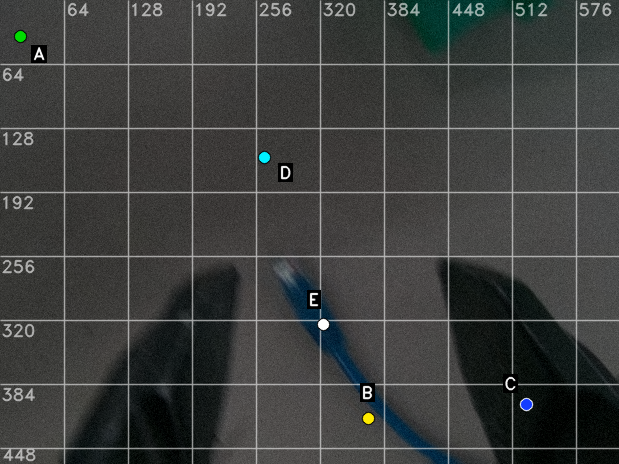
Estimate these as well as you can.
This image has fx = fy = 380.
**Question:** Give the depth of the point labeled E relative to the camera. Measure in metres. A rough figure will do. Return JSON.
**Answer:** {"answer_m": 0.14}

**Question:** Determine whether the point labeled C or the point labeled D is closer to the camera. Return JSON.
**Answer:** {"answer": "point labeled C"}

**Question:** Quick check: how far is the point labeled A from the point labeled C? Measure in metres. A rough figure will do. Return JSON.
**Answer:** {"answer_m": 0.20}

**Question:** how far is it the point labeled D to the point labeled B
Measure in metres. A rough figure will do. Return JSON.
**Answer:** {"answer_m": 0.11}

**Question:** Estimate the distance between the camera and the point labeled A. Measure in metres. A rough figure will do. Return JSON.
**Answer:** {"answer_m": 0.14}

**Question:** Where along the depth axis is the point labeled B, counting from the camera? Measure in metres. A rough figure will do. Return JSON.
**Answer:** {"answer_m": 0.14}

